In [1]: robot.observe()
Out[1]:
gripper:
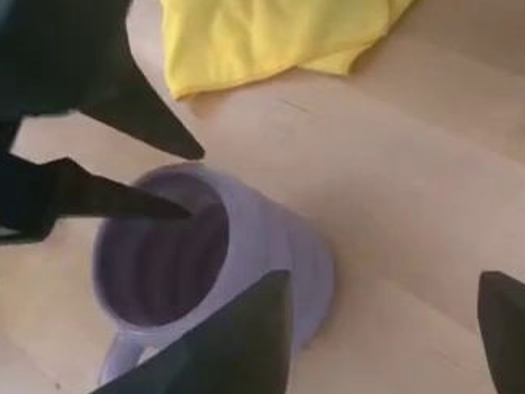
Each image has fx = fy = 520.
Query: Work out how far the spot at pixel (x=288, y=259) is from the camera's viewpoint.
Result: about 254 mm
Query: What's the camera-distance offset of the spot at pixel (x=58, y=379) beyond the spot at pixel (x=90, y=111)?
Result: about 144 mm
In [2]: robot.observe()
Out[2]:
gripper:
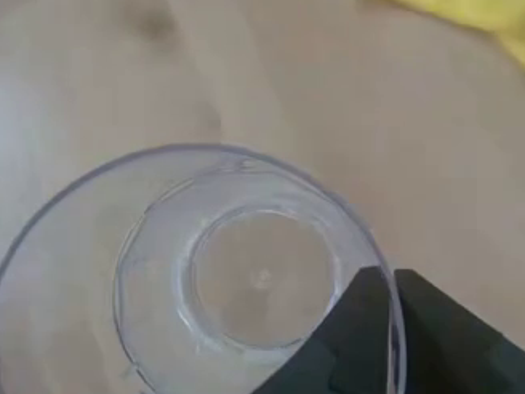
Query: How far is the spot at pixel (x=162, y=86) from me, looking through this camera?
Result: about 400 mm
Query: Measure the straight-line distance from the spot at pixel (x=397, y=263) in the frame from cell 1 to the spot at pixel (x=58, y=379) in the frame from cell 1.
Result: about 258 mm
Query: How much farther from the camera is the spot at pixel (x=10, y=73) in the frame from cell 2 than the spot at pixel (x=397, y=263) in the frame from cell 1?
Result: 167 mm
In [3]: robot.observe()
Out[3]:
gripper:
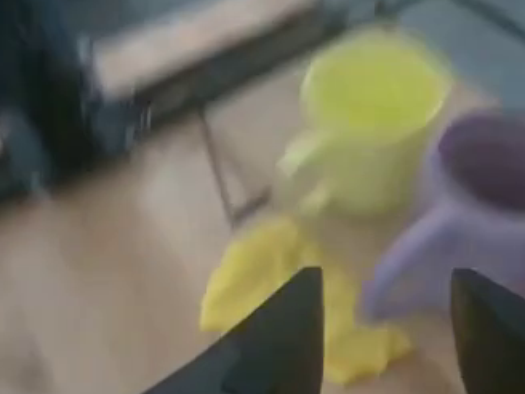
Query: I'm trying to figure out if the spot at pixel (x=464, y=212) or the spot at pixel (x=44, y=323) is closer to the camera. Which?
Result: the spot at pixel (x=464, y=212)
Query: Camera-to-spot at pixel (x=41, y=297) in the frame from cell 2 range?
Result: about 398 mm
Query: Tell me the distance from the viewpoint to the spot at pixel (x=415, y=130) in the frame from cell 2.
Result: about 323 mm
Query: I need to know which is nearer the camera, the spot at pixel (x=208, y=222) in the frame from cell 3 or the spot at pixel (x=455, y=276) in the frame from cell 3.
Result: the spot at pixel (x=455, y=276) in the frame from cell 3
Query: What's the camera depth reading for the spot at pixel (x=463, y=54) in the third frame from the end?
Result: about 307 mm
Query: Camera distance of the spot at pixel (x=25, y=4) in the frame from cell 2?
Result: about 468 mm
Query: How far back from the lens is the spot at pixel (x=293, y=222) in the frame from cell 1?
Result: about 280 mm
